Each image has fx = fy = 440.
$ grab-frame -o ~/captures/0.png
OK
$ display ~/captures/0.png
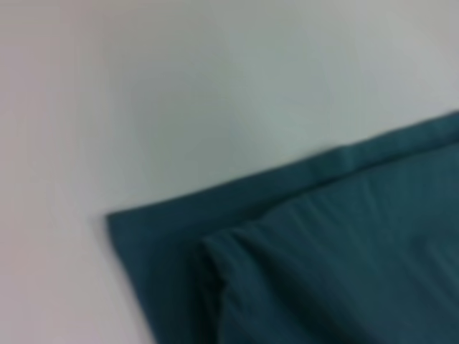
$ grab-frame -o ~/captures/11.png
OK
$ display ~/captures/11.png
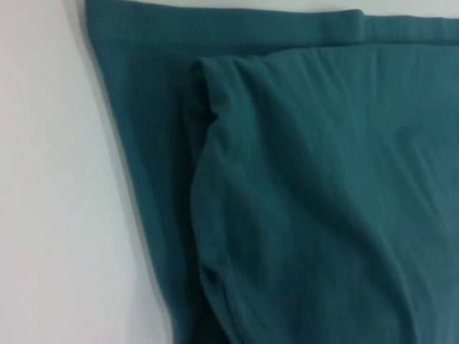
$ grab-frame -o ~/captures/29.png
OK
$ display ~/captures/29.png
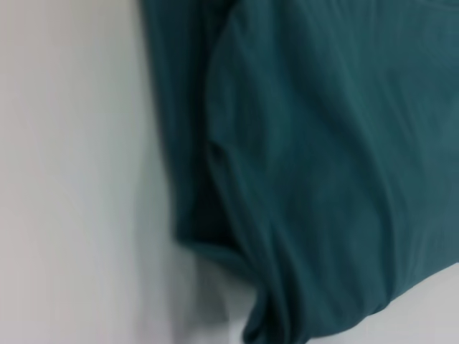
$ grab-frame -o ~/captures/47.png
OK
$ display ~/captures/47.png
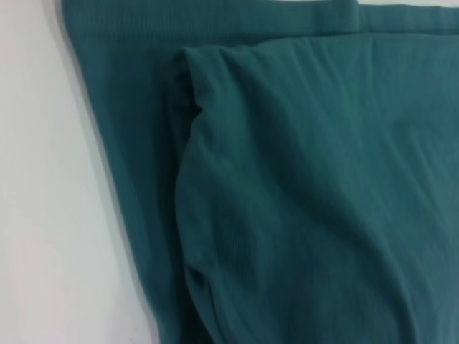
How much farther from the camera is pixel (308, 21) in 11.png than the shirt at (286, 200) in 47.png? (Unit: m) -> 0.078 m.
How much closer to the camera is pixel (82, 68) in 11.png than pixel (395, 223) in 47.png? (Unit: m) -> 0.041 m.
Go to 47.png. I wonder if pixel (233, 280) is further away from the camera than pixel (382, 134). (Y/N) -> N.
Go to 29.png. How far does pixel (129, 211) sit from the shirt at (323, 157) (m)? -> 0.099 m.
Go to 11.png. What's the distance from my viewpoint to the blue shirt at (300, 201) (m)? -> 0.205 m.
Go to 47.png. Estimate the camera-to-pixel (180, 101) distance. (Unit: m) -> 0.196 m.
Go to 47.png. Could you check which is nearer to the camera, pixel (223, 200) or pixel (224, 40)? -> Pixel (223, 200).
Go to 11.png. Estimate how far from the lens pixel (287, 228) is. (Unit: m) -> 0.202 m.
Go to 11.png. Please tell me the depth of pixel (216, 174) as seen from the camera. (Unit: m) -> 0.187 m.
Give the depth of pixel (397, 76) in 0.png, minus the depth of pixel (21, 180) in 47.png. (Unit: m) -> 0.267 m.
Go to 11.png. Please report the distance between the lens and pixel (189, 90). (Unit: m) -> 0.208 m.
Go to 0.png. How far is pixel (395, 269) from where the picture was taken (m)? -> 0.282 m.
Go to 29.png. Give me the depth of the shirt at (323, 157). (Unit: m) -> 0.220 m.
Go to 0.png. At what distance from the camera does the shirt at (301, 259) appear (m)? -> 0.240 m.
